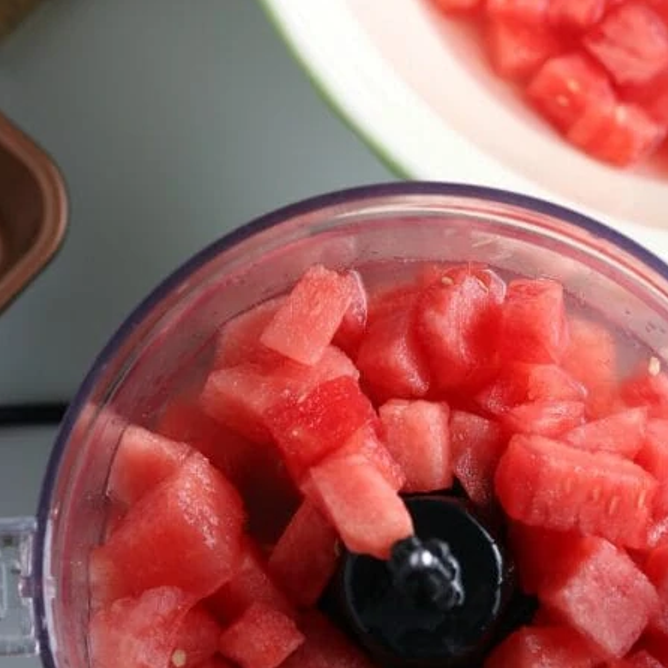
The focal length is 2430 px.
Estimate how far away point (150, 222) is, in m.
0.639
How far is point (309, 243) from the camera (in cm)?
54.7
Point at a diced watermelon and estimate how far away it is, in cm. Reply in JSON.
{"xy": [575, 490], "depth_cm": 49.1}
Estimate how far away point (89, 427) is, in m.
0.520
